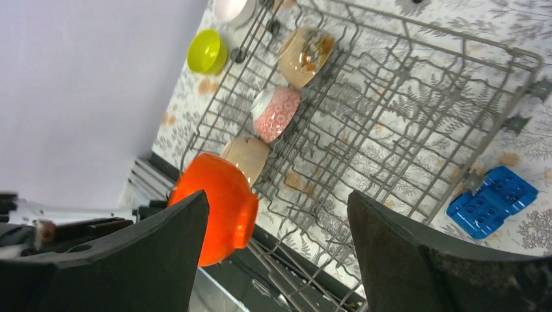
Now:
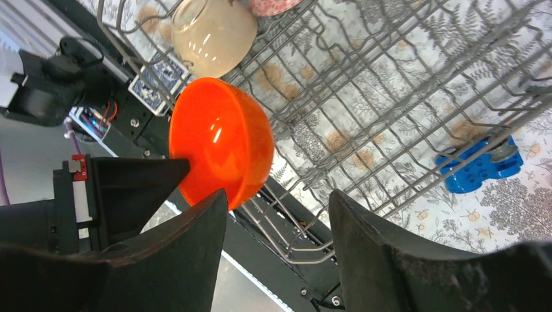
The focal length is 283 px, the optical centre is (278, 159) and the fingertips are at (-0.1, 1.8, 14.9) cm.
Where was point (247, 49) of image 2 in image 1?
[263, 164]
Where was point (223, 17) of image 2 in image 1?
[245, 151]
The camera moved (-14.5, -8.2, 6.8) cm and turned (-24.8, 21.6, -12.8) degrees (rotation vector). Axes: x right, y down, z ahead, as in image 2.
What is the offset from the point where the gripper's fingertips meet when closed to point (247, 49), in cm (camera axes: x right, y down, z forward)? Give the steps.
Match in image 1: (263, 164)
Lens distortion: small
Without the rotation = (263, 164) rotated by (24.8, -21.6, 12.8) degrees = (155, 9)
Shift in x = 155 - 247 = -92 px
Pixels from centre = 155 - 278 = -123 px
Depth = (focal length * move right - pixels from centre * move ahead) / shift = (283 * (-14.5) - (-123) * 6.8) / (-92) = (-4103.5 - (-836.4)) / (-92) = -3267.1 / (-92) = 35.5 cm
Right of the camera = (x - centre x) * depth / focal length = (247 - 278) * 35.5 / 283 = -3.9 cm
Down from the camera = (y - centre y) * depth / focal length = (49 - 159) * 35.5 / 283 = -13.8 cm
From the fingertips = (right, down, depth) - fingertips = (-3.9, -13.8, 35.5) - (-0.1, 1.8, 14.9) = (-3.8, -15.6, 20.6) cm
If I closed now, would that point be between the fingertips? no
